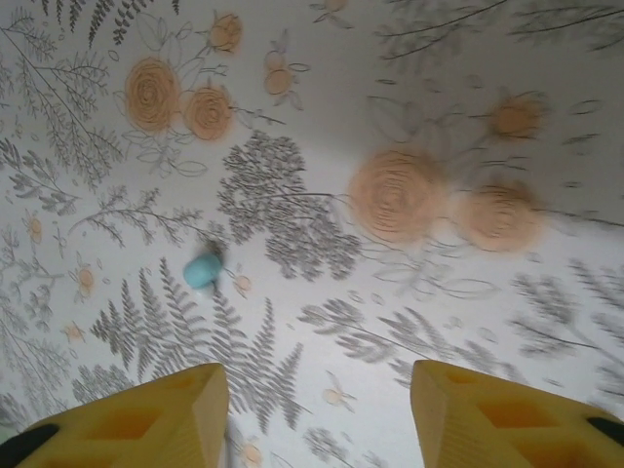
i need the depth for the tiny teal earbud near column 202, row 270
Approximately 19.6 cm.
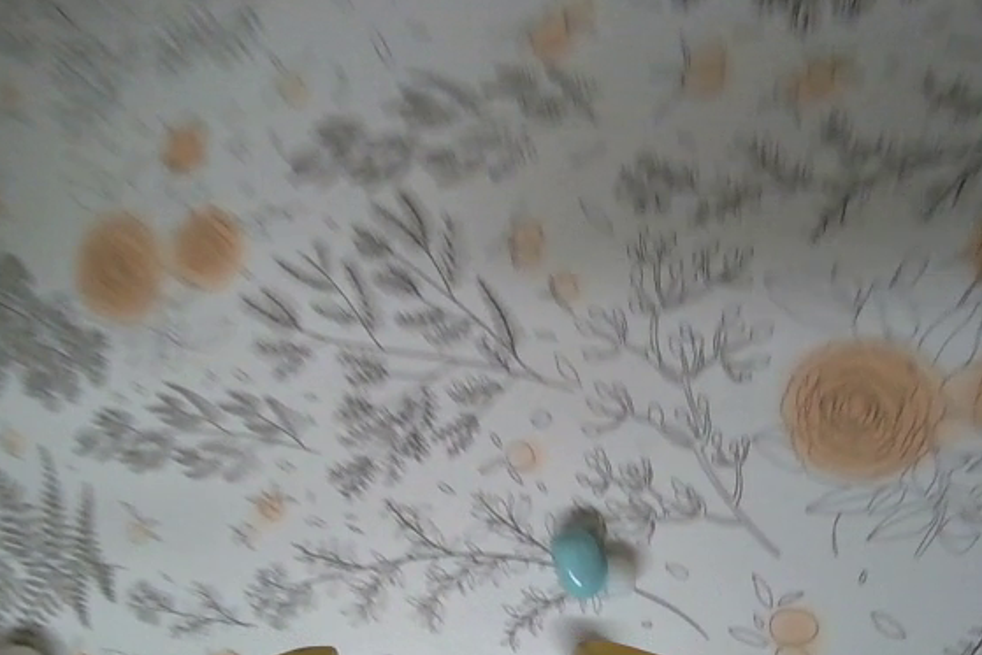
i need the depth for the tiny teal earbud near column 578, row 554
Approximately 20.5 cm.
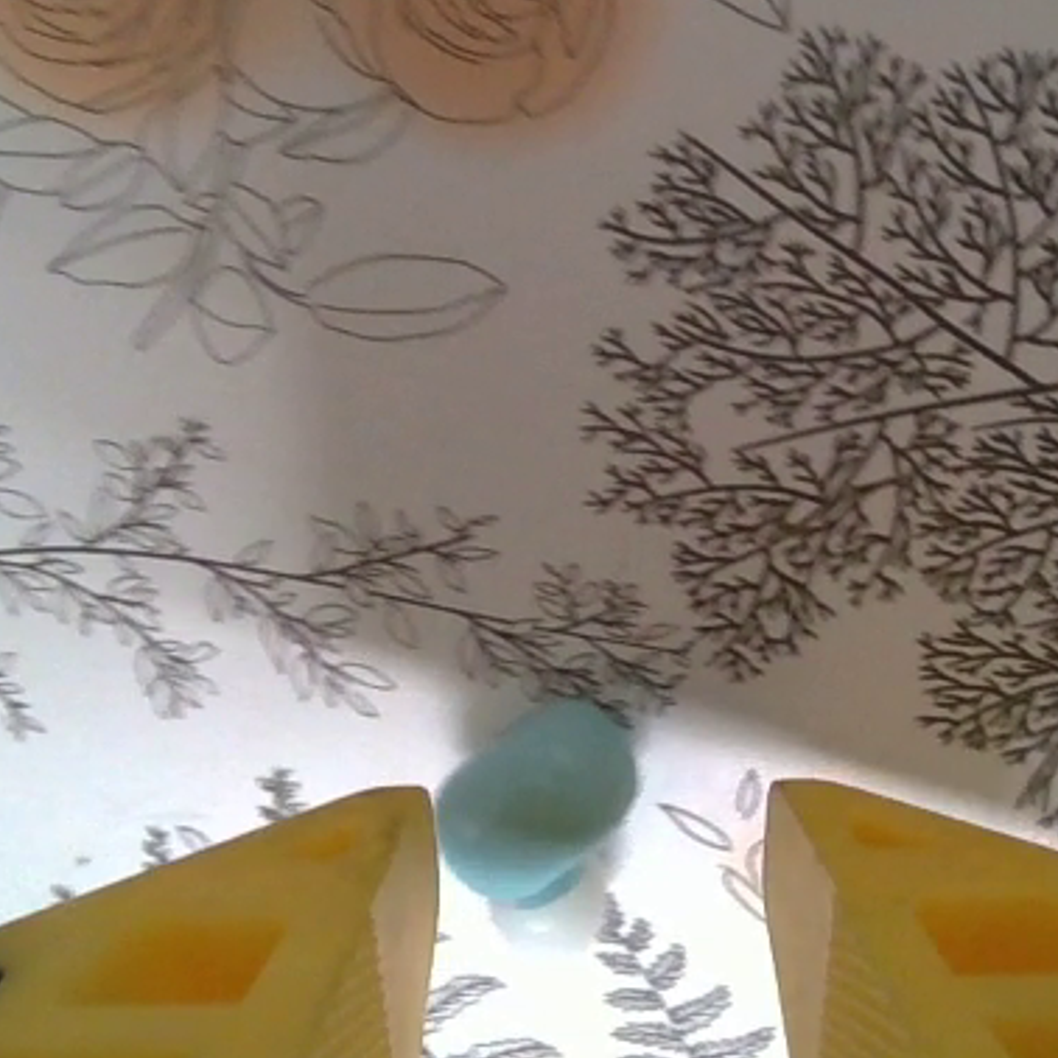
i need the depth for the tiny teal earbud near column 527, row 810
Approximately 10.6 cm.
